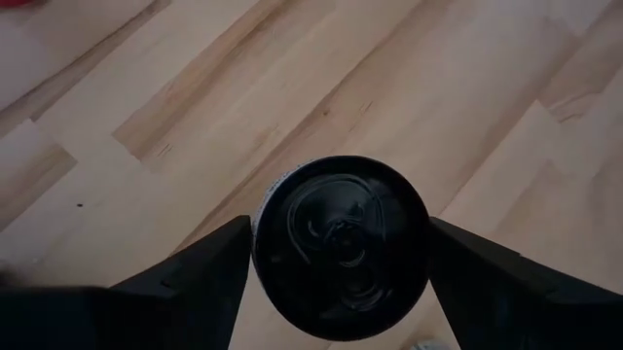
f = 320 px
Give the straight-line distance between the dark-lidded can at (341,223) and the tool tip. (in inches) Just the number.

0.6

